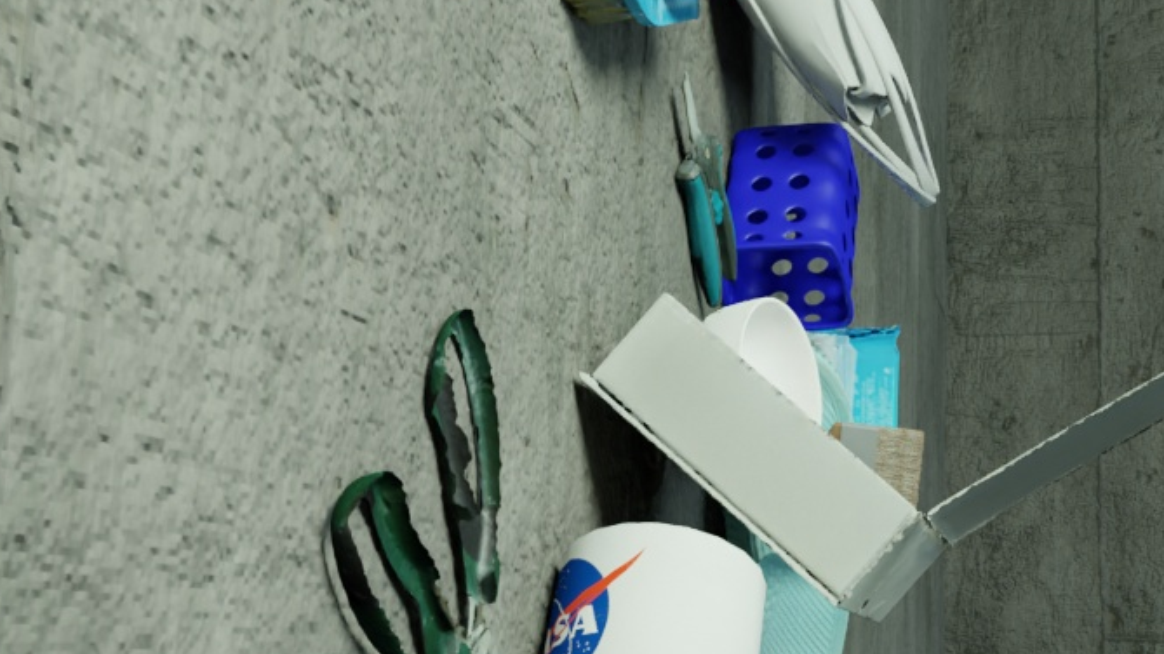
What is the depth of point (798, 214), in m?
1.012
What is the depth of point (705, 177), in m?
0.943
